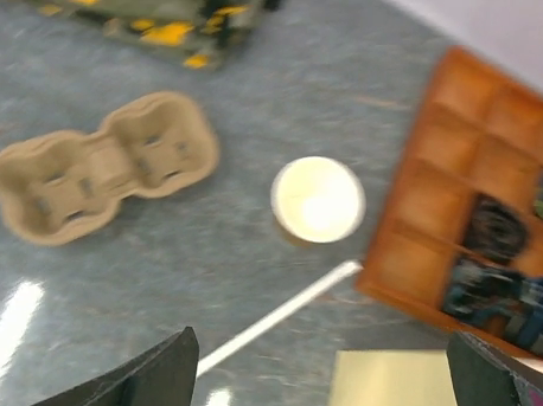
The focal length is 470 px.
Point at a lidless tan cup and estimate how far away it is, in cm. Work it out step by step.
Position in the image: (59, 184)
Edges: (2, 208), (209, 125)
Span in pixels = sqrt((209 - 2)^2 + (208 - 125)^2) = 223 px
Actual span ≈ 21.1 cm
Depth = focal length * actual span / span in pixels = 470 * 21.1 / 223 = 44.5 cm
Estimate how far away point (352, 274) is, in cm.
55.9
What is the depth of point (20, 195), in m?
0.446
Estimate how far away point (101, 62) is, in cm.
51.6
